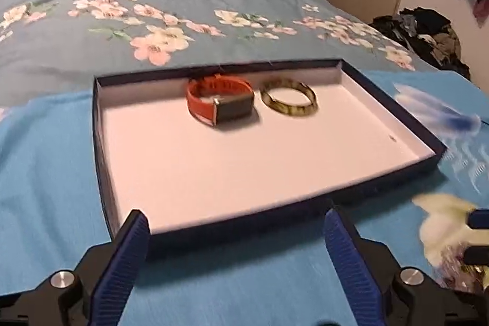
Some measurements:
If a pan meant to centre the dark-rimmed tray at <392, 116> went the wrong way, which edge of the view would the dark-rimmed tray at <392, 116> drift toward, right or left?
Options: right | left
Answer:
right
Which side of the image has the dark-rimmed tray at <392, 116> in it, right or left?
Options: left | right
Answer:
right
